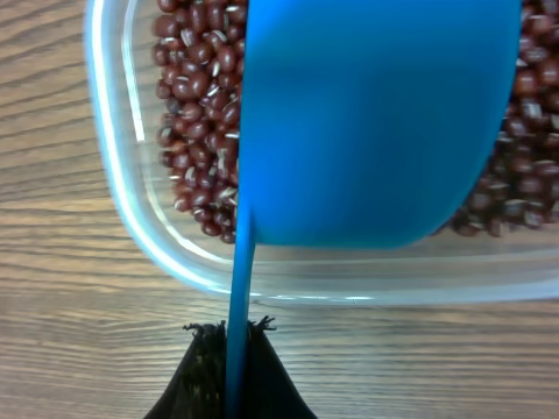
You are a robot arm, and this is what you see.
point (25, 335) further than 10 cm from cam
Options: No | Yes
Yes
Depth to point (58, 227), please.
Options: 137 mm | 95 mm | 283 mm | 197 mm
197 mm
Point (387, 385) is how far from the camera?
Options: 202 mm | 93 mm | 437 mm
202 mm
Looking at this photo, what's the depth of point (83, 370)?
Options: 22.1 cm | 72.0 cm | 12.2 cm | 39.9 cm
22.1 cm
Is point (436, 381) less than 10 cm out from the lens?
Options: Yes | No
No
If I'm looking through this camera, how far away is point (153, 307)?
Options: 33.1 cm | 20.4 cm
20.4 cm
